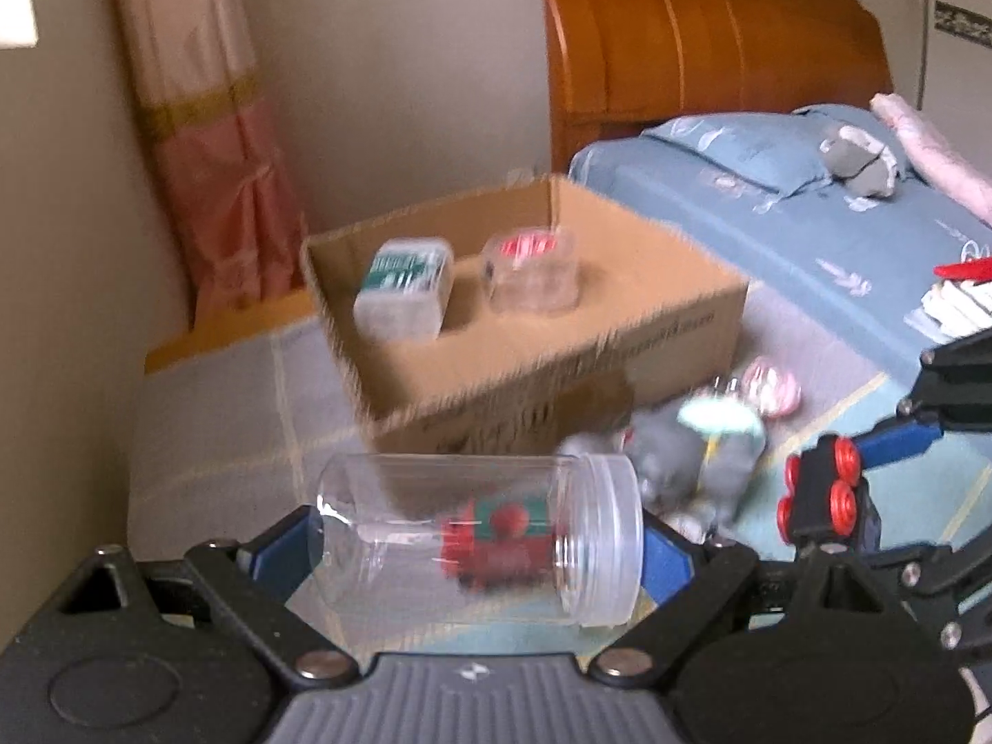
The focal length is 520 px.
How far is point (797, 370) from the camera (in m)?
0.338
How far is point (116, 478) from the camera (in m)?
0.384
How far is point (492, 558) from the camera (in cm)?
12.1
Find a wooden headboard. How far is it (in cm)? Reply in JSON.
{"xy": [701, 60], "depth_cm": 108.8}
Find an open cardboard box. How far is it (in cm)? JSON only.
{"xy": [549, 370], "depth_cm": 25.0}
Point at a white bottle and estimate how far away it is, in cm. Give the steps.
Pixel: (404, 287)
Edges: (362, 279), (448, 299)
Size in pixels = √((448 - 362)² + (299 - 279)²) = 88 px
True size ≈ 6.5 cm
Distance from the camera = focal length · true size / size in pixels = 520 · 6.5 / 88 = 38.4 cm
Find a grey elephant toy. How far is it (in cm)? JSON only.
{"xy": [687, 453], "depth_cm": 24.6}
